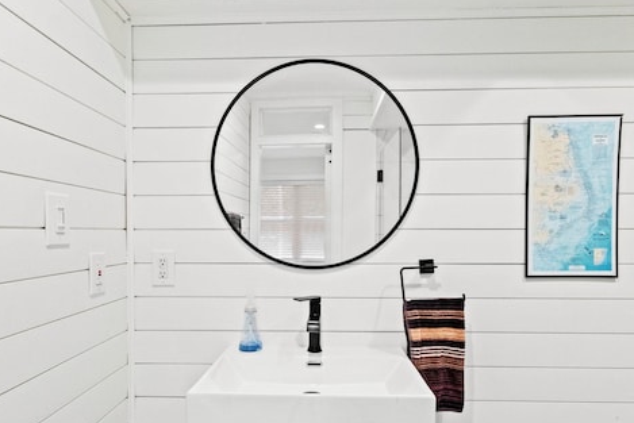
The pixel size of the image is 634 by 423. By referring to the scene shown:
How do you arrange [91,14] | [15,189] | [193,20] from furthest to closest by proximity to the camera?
[193,20] → [91,14] → [15,189]

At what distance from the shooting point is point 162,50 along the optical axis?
5.57 feet

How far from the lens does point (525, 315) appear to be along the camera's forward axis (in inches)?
64.4

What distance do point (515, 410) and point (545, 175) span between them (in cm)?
84

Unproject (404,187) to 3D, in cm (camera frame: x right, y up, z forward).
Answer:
(31, 8, 166)

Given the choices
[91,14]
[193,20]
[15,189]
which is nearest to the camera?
[15,189]

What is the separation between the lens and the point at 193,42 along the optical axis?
170cm

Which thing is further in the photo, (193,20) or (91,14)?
(193,20)

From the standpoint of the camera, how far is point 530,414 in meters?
1.62

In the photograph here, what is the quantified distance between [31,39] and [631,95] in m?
1.87

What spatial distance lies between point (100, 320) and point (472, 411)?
4.33 feet

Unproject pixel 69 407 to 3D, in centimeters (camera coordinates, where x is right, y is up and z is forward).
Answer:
(-69, -55, 124)

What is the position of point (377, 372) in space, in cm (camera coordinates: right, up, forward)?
(21, -55, 153)

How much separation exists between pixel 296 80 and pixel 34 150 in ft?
2.93

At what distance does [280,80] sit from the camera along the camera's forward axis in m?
1.69

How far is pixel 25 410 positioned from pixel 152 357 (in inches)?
23.6

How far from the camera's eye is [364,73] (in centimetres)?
168

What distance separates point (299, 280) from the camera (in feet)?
5.43

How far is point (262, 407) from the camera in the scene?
1180 millimetres

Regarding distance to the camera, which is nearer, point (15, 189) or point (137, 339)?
point (15, 189)

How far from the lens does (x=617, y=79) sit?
167cm

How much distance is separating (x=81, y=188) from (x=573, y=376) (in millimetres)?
1757

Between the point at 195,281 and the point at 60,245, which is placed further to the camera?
the point at 195,281
